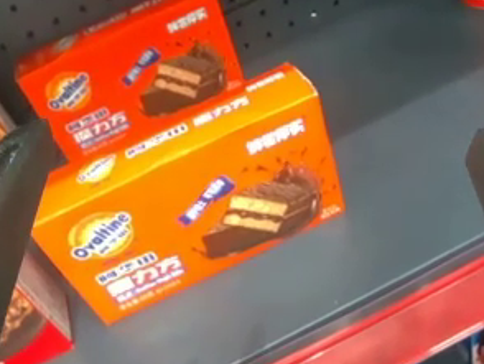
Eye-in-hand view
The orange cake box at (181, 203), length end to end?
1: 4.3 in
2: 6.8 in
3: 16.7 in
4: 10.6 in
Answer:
2
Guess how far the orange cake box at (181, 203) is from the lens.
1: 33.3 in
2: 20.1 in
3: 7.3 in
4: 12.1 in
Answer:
4
